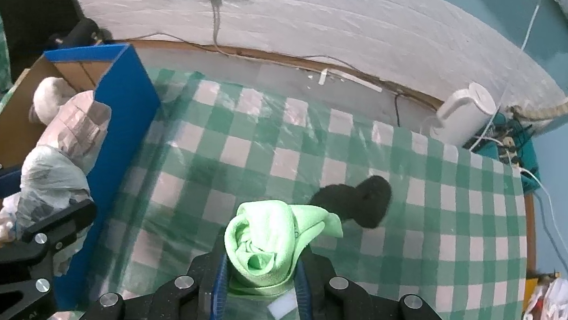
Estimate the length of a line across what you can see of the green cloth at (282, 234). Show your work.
Real size ≈ 3.8 cm
Endpoints: (279, 200), (289, 288)
Apparent size = √((289 - 279)² + (288 - 200)²) = 89 px
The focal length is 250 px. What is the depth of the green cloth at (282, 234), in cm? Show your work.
Depth = focal length × real size / apparent size = 250 × 3.8 / 89 = 10.7 cm
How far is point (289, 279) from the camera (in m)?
0.096
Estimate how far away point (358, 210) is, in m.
0.249
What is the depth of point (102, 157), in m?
0.236
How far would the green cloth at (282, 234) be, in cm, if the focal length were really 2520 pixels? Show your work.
Depth = focal length × real size / apparent size = 2520 × 3.8 / 89 = 107.6 cm
